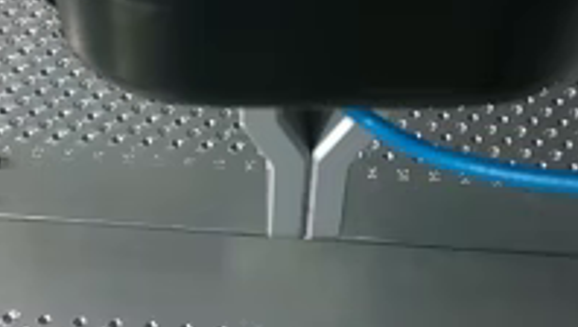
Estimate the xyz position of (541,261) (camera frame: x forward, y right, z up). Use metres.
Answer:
(0.541, 0.151, -0.059)

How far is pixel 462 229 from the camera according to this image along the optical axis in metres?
0.554

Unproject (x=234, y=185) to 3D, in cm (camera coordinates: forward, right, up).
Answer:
(56.4, -3.4, -1.4)

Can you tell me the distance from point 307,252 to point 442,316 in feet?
0.282

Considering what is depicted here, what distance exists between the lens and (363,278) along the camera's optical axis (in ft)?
1.718

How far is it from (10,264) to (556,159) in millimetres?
355

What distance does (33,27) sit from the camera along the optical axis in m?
0.651

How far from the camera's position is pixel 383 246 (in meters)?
0.541

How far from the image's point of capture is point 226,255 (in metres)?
0.528

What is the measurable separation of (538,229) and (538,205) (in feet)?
0.060

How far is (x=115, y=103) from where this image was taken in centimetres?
60.6

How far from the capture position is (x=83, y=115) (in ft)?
1.956

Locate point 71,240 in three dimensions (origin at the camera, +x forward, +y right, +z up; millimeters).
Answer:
(527, -131, -47)

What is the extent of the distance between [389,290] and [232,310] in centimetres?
9.3

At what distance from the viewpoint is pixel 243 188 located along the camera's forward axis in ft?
1.847

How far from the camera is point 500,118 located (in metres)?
0.619

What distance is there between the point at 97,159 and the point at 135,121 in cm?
4.1
